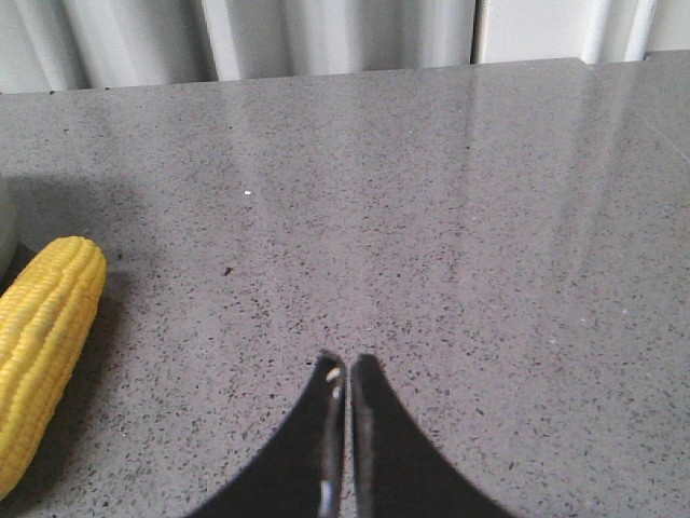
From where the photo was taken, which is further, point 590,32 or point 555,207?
point 590,32

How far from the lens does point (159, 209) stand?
41.0 centimetres

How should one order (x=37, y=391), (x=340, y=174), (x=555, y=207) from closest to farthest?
(x=37, y=391)
(x=555, y=207)
(x=340, y=174)

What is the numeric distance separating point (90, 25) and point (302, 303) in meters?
0.467

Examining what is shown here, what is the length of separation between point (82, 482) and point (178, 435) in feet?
0.141

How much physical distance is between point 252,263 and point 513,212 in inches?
7.49

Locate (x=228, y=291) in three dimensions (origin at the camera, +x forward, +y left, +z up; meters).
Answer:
(0.330, 0.076, -0.028)

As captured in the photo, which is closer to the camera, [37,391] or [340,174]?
[37,391]

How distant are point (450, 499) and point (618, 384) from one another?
235 millimetres

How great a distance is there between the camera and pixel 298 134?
0.505m

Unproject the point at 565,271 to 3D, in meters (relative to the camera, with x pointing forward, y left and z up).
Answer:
(0.330, -0.135, -0.015)

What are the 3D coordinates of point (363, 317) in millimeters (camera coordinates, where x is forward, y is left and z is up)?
(307, -9, -41)

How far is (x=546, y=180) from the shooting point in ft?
1.365

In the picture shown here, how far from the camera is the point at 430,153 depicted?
1.518ft

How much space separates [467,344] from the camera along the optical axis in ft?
0.940

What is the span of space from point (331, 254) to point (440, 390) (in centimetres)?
12.7

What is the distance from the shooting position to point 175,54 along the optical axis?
62.4 cm

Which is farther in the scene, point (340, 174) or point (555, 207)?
point (340, 174)

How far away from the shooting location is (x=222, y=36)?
0.606 m

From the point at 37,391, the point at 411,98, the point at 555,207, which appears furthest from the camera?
the point at 411,98

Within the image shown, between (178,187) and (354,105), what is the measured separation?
0.213 meters

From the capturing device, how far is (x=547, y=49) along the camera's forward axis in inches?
24.83

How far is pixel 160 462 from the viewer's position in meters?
0.240
